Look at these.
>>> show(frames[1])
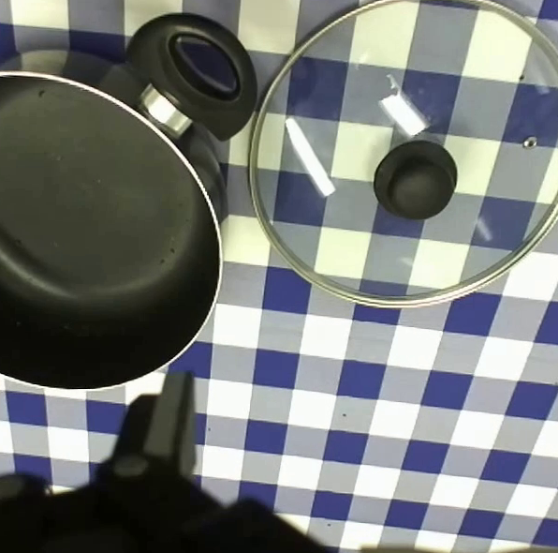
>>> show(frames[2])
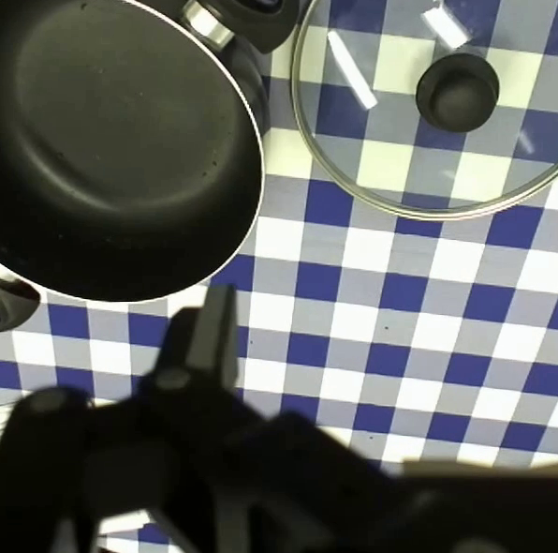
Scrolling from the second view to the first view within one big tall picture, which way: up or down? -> up
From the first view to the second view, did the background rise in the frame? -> yes
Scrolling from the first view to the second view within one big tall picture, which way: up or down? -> down
